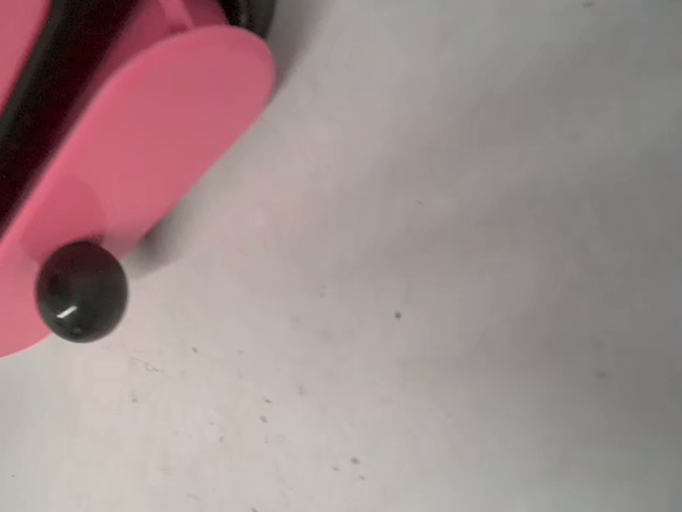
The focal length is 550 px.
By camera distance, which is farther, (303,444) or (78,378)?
(78,378)

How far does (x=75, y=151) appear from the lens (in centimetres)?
11.6

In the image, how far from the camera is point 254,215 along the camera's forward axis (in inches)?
6.62

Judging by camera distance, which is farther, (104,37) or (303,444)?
(303,444)

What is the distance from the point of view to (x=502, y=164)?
133 millimetres

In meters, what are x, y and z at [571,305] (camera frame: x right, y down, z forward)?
(0.043, 0.010, 0.127)

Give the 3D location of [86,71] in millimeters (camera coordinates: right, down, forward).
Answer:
(-56, -38, 115)

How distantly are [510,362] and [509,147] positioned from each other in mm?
42

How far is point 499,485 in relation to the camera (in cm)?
13.3

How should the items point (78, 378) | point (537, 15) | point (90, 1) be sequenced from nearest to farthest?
1. point (90, 1)
2. point (537, 15)
3. point (78, 378)

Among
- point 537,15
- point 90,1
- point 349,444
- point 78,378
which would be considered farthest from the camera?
point 78,378

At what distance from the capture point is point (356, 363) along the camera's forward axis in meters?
0.15

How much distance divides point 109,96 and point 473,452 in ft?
0.36

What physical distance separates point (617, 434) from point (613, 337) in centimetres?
1.7

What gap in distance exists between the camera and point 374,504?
14.8 centimetres

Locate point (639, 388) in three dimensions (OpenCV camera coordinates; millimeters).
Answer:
(53, 24, 121)

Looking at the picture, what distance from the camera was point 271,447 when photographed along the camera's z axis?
0.545 feet

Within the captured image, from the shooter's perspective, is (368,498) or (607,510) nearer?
(607,510)

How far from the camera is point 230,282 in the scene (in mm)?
175

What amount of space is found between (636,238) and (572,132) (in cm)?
2.2

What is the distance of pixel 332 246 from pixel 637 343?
6.7cm

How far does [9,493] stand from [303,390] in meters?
0.23

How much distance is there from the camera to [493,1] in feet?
0.44
